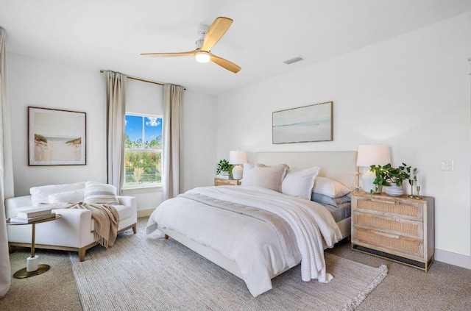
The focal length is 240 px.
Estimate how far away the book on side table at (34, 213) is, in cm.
239.1
